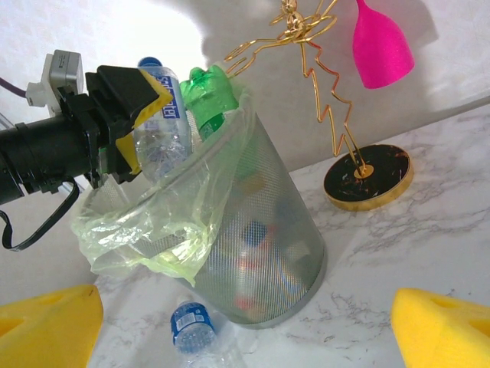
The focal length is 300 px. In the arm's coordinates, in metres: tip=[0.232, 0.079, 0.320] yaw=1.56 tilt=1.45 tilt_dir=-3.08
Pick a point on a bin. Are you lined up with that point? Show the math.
Bin: at (268, 230)
Spot straight below the gripper: below the picture
Offset right in the picture ~ -0.060 m
Offset up in the picture ~ 0.212 m
Picture right, in the arm's axes = (cos(yaw), sin(yaw)) = (cos(1.56), sin(1.56)) = (0.011, 1.000)
Picture up, in the arm's axes = (-sin(yaw), cos(yaw)) = (-1.000, 0.011)
Move = offset right * picture right + offset up * picture up = -0.060 * (0.011, 1.000) + 0.212 * (-1.000, 0.011) = (-0.213, -0.058) m
New position = tip + move = (0.232, 0.079) + (-0.213, -0.058) = (0.019, 0.021) m
Distance to move = sqrt((-0.213)**2 + (-0.058)**2) = 0.221 m
Lined up (within 0.02 m)? 0.221 >= 0.02, so no
